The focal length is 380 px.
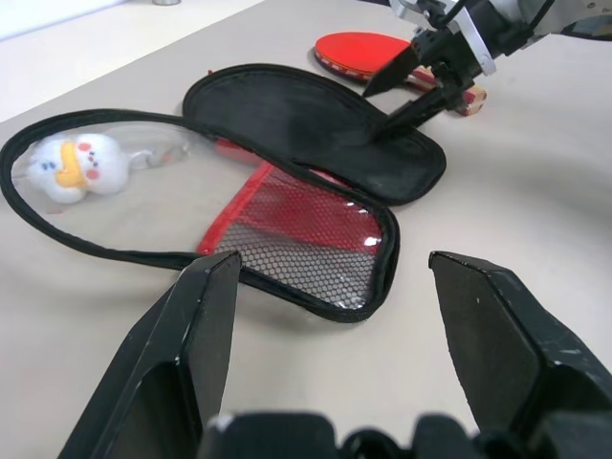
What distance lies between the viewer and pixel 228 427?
2.08 inches

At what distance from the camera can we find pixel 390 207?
30.4 cm

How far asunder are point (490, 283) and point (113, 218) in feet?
0.887

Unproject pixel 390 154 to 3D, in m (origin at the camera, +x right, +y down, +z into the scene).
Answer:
(0.076, -0.071, 0.338)

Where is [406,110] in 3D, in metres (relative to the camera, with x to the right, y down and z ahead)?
(0.091, -0.112, 0.339)

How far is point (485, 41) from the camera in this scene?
0.940ft

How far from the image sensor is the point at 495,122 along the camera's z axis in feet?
1.324

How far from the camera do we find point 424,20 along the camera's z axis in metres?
0.302

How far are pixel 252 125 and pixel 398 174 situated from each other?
0.466 ft

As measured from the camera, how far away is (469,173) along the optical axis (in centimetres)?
34.0

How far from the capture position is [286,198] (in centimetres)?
27.9

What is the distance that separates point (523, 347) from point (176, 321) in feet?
0.196

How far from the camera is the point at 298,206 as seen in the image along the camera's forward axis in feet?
0.905

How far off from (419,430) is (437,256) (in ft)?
0.187

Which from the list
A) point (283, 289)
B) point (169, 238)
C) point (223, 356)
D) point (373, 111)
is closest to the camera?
point (223, 356)

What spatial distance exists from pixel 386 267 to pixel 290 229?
0.230 ft

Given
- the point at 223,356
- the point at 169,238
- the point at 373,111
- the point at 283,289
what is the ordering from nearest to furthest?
the point at 223,356, the point at 283,289, the point at 169,238, the point at 373,111

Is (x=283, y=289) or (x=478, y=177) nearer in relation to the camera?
(x=283, y=289)

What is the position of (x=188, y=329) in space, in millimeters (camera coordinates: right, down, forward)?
(-20, 16, 64)

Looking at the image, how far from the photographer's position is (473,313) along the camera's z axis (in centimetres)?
8.0

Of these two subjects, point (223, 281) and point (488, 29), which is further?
point (488, 29)

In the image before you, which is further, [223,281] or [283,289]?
[283,289]
